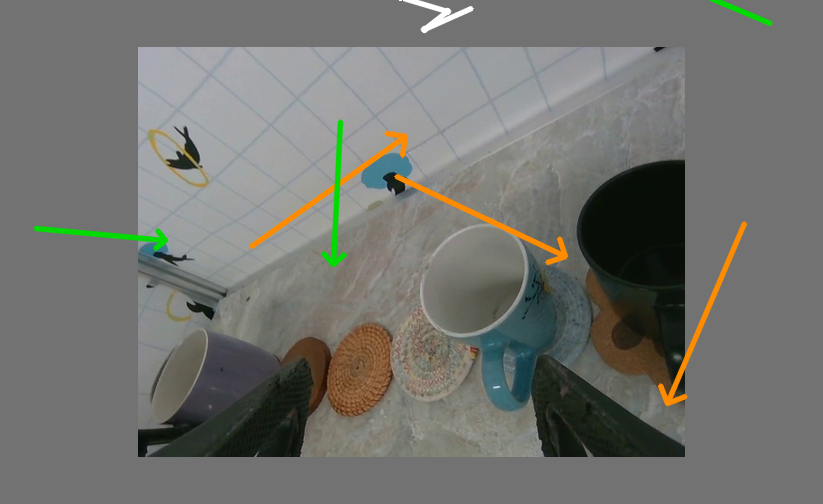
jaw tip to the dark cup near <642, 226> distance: 216 mm.
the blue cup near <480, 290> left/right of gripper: Right.
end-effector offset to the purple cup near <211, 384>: Left: 187 mm, down: 164 mm, forward: 143 mm.
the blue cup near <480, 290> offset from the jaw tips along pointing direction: 174 mm.
